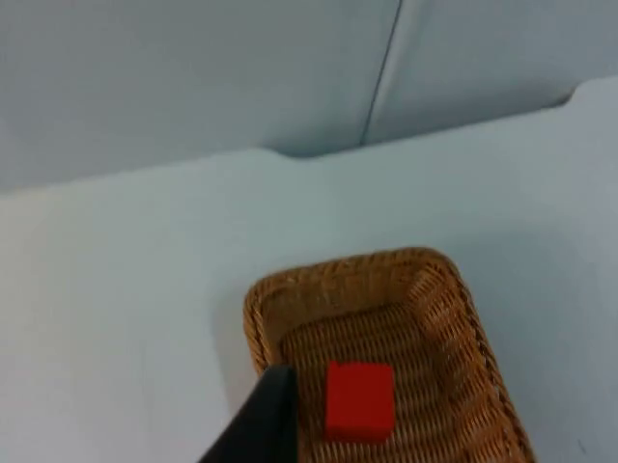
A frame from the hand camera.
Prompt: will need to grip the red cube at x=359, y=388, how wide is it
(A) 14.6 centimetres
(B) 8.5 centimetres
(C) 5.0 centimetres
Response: (C) 5.0 centimetres

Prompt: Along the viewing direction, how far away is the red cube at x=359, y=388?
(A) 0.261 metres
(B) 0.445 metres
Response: (B) 0.445 metres

